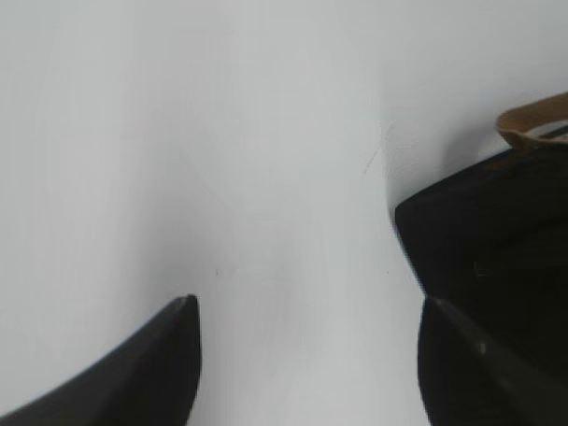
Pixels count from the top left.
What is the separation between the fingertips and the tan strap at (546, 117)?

348 mm.

